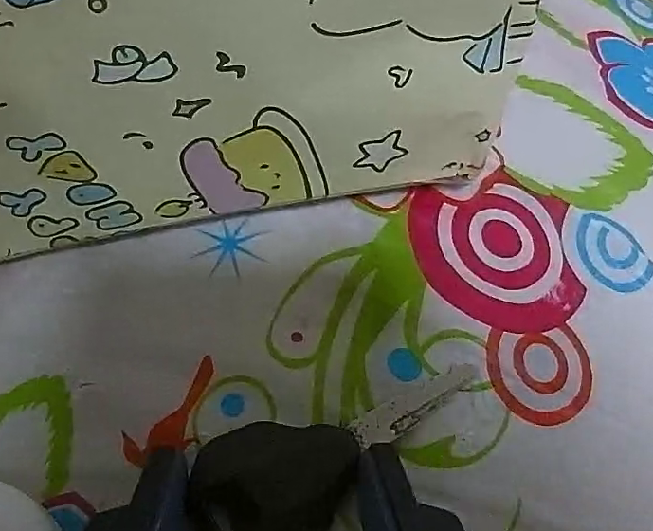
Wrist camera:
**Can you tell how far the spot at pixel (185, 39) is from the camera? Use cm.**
9.8 centimetres.

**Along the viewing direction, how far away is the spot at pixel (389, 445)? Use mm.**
117 millimetres.

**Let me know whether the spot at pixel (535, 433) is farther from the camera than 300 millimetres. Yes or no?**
No.

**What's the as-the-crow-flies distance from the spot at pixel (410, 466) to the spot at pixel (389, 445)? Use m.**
0.014 metres.

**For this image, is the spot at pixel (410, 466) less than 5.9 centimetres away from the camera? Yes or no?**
No.

